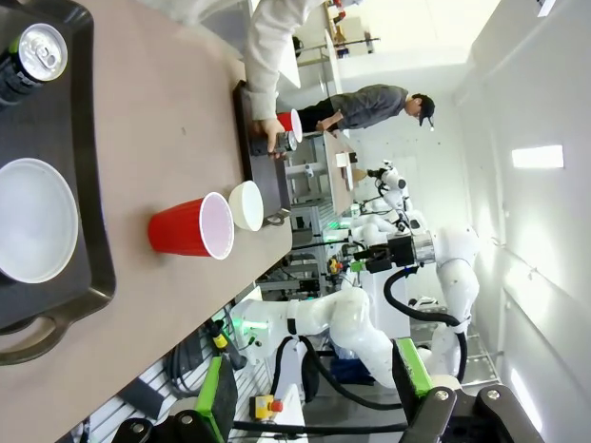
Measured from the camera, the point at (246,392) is 100.6 cm away.
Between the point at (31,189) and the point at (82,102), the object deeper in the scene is the point at (82,102).
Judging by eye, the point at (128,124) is 47.0 cm from the camera.
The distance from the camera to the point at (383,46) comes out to 419.3 cm.
